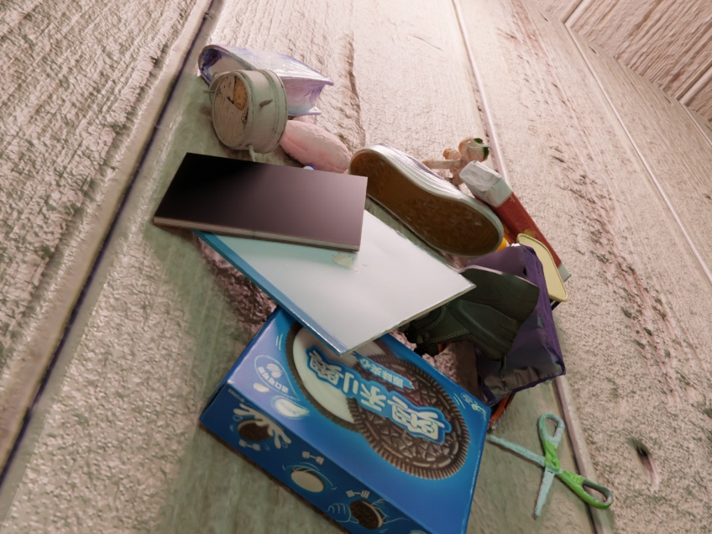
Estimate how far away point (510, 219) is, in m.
1.073
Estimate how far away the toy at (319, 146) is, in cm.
103.5
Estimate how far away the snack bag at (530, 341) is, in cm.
89.1
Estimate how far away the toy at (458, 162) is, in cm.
121.1
